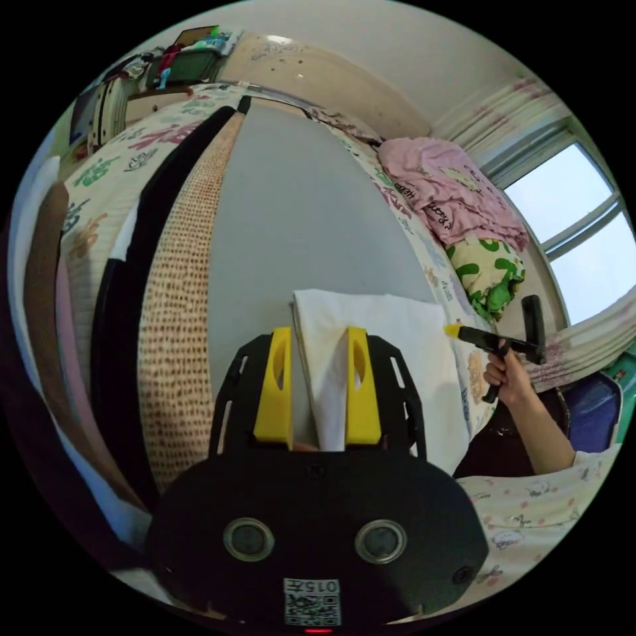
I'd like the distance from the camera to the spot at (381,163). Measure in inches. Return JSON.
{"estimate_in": 33.5}

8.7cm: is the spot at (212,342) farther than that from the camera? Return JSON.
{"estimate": true}

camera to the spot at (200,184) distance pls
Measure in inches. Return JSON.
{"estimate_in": 8.1}

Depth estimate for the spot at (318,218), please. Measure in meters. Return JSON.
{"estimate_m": 0.304}

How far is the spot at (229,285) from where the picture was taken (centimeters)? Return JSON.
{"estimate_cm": 18.7}

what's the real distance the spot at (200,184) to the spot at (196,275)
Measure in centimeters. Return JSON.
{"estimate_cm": 18.1}

